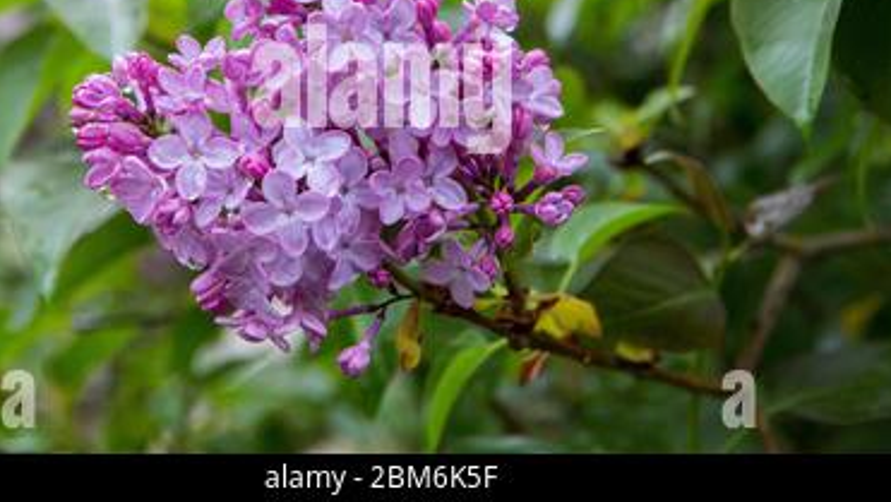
What depth does the camera see the brown branch @ column 553, row 344 at?
1) 64 centimeters
2) 21 centimeters
3) 37 centimeters
3) 37 centimeters
